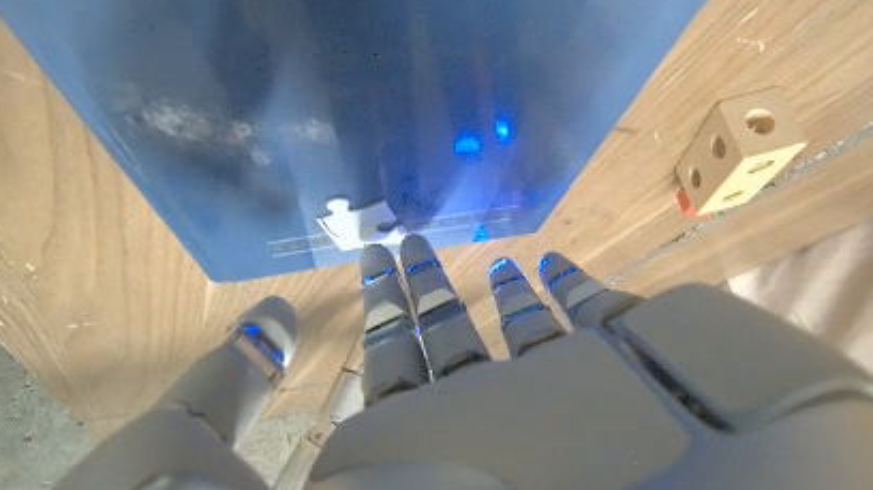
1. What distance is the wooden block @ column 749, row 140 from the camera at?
Roughly 22 cm.
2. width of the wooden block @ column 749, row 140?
Somewhere near 4 cm.
